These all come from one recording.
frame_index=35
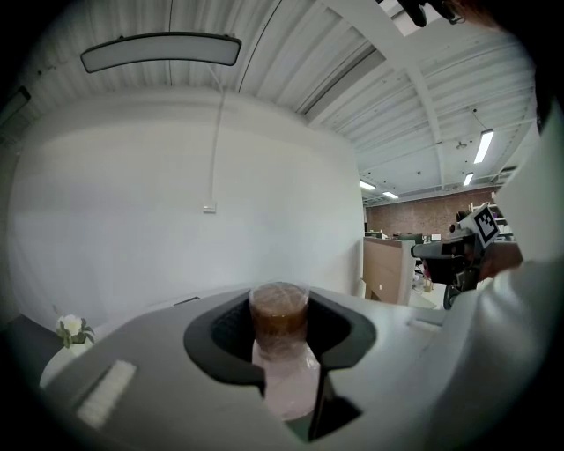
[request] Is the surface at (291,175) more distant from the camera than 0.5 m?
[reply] Yes
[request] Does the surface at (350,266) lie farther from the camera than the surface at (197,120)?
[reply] Yes
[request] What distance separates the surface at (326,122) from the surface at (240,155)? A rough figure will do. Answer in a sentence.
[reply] I'd say 1.4 m.
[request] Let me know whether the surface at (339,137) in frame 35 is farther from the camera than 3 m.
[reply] No
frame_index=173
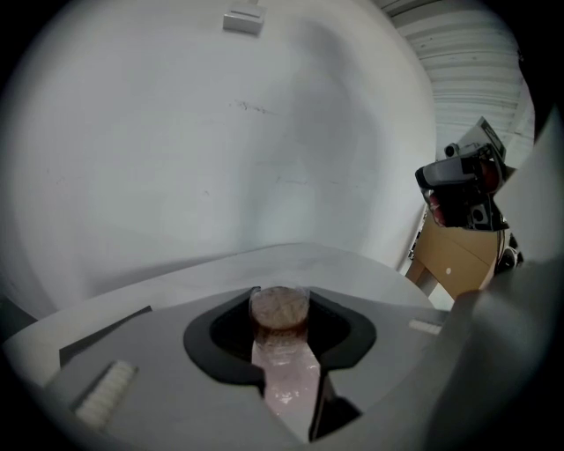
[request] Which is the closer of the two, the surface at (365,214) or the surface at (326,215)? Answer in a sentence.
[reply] The surface at (326,215) is the nearer one.
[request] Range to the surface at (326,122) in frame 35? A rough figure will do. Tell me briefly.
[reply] Maybe 1.6 m.
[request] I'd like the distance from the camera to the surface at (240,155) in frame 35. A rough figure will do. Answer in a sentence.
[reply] The camera is 1.0 m from the surface at (240,155) in frame 35.
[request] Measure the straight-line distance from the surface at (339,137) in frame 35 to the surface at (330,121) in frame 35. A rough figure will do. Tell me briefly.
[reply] Estimated: 0.3 m.
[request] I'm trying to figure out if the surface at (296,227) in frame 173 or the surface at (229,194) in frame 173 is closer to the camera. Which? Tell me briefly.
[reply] Should be the surface at (229,194) in frame 173.
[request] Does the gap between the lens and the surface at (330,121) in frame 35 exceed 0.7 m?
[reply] Yes
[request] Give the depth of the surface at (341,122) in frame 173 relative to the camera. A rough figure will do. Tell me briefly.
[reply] Around 0.3 m.
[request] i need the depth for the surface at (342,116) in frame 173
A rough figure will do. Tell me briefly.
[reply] 0.3 m.
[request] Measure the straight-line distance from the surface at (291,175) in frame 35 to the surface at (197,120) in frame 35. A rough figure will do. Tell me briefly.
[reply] About 1.0 m apart.
